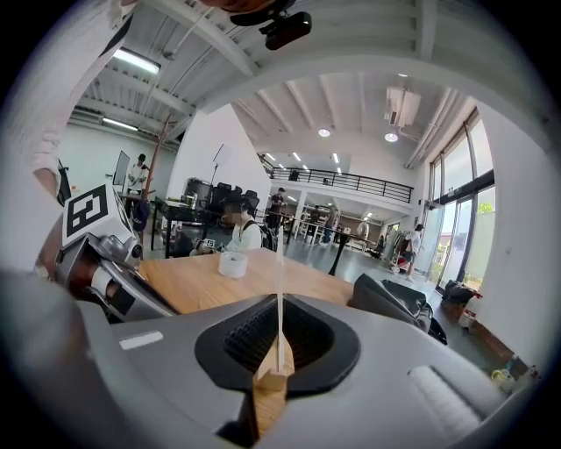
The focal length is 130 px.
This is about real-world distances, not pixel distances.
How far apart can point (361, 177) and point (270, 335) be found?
6.388 m

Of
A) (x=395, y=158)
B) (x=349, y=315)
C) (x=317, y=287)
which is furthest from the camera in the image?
(x=395, y=158)

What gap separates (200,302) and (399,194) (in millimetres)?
6675

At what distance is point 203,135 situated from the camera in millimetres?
2167

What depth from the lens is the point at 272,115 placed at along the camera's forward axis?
4.349 meters

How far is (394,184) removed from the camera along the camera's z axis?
173.08 inches

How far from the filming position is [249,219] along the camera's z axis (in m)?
1.199

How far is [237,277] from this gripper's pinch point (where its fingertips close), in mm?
408

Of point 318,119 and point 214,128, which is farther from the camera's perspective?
point 318,119

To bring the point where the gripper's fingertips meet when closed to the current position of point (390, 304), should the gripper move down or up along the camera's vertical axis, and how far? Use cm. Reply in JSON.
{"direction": "down", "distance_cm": 20.4}

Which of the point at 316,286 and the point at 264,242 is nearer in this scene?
the point at 316,286

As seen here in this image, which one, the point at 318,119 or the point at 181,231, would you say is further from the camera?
the point at 318,119

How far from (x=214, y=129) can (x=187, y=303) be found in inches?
131.37

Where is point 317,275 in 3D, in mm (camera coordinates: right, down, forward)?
(197, 270, 671)

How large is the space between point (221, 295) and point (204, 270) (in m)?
0.146

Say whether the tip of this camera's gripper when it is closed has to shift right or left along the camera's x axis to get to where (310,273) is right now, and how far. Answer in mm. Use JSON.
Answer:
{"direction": "right", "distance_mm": 169}

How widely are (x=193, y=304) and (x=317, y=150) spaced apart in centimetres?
630.4

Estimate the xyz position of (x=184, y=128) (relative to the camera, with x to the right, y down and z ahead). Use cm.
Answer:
(-225.1, -226.6, 226.1)

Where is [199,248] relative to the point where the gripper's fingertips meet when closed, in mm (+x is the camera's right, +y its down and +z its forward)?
(-676, 141, 892)

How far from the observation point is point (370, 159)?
460.9 cm

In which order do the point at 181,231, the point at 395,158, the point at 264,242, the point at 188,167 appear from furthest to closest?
the point at 395,158, the point at 188,167, the point at 181,231, the point at 264,242

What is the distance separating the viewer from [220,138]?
2.611 metres

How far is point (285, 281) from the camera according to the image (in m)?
0.521

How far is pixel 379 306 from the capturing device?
1.115 feet

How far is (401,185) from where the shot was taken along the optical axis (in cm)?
421.6

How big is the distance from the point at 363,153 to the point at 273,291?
633.0cm

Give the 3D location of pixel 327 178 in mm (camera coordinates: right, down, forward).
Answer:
(2154, -2187, 5769)
